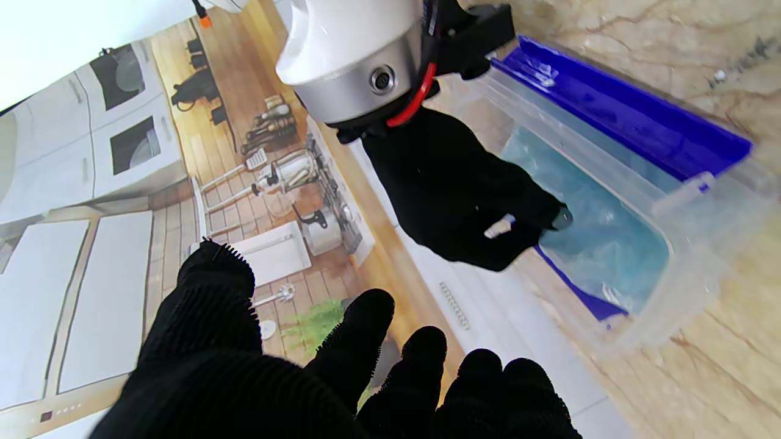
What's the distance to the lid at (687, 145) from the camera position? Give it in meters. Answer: The camera is 0.151 meters from the lid at (687, 145).
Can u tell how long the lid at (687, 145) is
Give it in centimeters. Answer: Roughly 14.5 centimeters at its longest.
